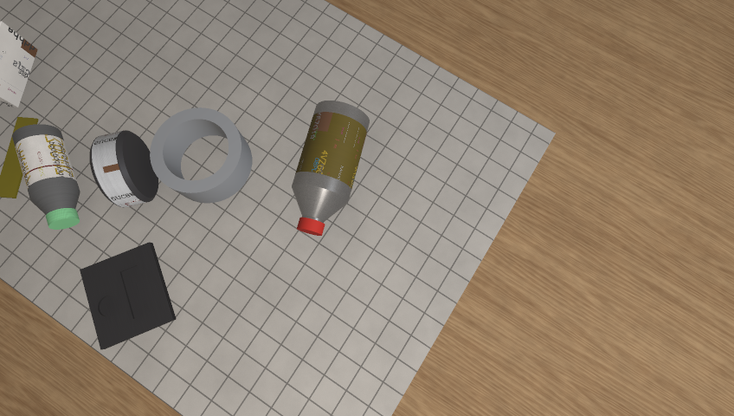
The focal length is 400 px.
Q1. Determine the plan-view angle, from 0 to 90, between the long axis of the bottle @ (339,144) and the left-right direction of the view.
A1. 76°

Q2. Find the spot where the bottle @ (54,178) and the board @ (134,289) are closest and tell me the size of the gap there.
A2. 2.1 inches

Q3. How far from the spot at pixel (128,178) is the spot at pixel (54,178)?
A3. 4.2 inches

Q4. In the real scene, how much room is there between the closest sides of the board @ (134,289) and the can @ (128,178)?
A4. 1.8 inches

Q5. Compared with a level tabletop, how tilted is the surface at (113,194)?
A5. 59°

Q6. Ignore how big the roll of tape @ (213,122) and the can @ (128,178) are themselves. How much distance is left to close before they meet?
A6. 0.5 inches

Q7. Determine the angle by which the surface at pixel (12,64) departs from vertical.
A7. 0°

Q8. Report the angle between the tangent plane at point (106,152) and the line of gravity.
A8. 84°

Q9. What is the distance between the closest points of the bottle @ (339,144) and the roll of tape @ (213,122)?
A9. 2.6 inches

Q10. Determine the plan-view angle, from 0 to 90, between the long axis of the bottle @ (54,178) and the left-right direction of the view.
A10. 65°

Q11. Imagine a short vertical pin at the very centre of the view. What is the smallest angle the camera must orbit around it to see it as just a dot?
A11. 13°

